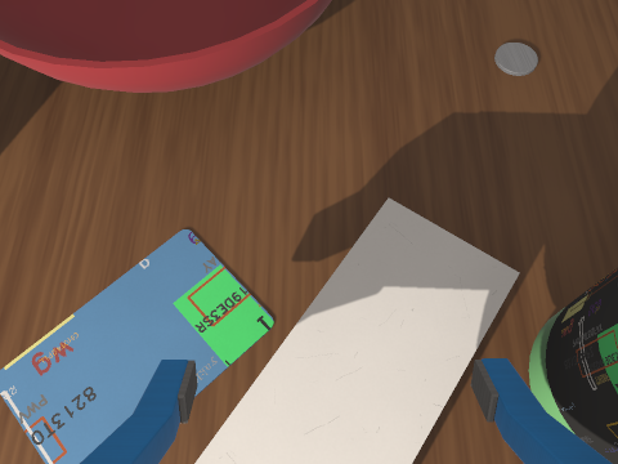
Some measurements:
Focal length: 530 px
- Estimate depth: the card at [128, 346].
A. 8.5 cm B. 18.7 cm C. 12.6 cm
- B. 18.7 cm
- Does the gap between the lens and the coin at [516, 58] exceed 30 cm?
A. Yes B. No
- B. No
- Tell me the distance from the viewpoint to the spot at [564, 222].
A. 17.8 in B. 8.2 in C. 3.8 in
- B. 8.2 in
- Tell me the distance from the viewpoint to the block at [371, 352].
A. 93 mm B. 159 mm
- B. 159 mm
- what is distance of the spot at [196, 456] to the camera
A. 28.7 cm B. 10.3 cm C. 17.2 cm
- C. 17.2 cm
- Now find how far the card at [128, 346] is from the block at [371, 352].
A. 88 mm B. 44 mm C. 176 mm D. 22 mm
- A. 88 mm
